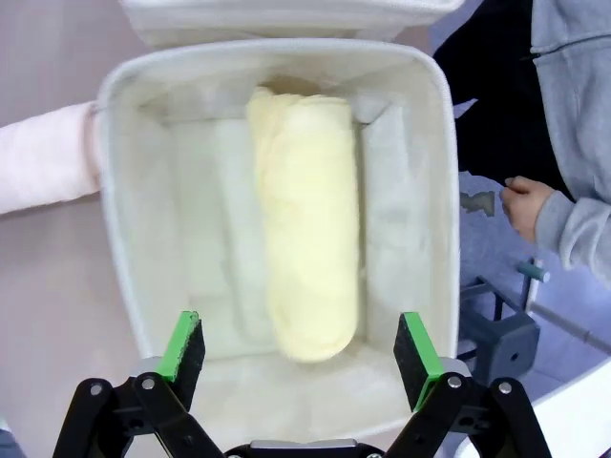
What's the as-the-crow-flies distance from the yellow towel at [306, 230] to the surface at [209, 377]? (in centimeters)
Roughly 18.1 cm.

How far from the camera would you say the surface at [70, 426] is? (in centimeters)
Roughly 6.6 cm.

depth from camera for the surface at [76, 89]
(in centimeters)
Roughly 25.0 cm.

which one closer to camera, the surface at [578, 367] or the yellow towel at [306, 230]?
The yellow towel at [306, 230].

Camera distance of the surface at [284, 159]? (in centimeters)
Roughly 22.5 cm.

